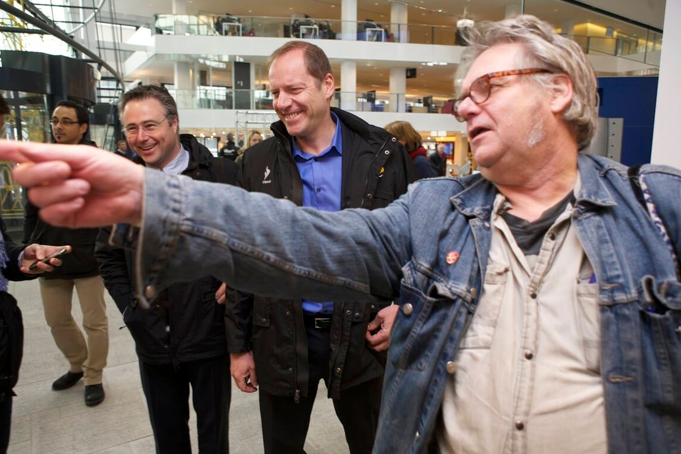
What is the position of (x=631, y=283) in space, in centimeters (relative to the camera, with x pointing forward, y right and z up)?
(106, 66, -13)

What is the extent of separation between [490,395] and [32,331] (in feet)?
17.7

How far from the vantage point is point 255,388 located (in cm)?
220

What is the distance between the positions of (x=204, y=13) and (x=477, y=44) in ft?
103

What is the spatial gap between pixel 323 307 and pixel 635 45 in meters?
8.94

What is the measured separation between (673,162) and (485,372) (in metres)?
2.59

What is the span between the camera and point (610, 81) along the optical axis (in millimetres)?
5558

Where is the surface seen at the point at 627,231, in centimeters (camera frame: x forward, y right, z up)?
(112, 69, -1)

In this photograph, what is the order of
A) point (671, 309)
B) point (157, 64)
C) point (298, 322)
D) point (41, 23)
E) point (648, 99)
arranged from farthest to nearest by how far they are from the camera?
point (157, 64) → point (648, 99) → point (41, 23) → point (298, 322) → point (671, 309)

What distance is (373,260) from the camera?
120cm

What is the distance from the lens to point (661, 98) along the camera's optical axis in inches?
116

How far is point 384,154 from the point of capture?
2.14 meters

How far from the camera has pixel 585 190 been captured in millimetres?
1177

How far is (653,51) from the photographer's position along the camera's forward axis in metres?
7.45

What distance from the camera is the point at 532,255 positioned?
1.20 meters

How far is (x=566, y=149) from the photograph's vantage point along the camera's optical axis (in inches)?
50.9

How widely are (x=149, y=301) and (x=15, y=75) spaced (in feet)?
16.1

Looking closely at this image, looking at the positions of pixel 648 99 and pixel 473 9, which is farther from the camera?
pixel 473 9

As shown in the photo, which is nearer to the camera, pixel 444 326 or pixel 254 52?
pixel 444 326

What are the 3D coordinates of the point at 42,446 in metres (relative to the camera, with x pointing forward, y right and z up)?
(3.08, -1.95, -1.44)

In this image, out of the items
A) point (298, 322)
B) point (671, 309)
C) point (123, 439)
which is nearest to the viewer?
point (671, 309)

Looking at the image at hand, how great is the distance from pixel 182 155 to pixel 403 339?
5.56 feet

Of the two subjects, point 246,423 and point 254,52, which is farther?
point 254,52
